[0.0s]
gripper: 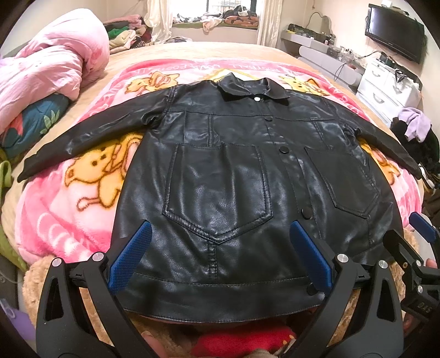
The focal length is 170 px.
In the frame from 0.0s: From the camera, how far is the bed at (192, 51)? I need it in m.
0.929
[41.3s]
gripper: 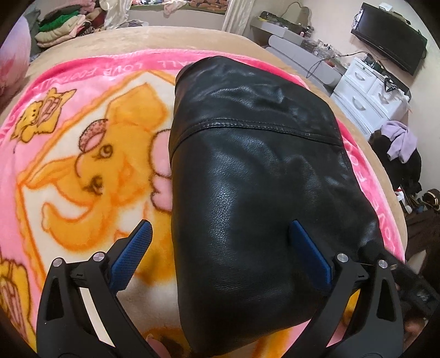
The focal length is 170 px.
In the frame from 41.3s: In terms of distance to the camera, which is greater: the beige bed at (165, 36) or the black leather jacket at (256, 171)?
beige bed
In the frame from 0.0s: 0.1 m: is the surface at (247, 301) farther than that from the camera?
Yes
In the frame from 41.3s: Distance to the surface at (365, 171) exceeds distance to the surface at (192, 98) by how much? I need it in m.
0.165
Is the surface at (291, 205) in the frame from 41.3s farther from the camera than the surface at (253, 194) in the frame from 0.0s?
No
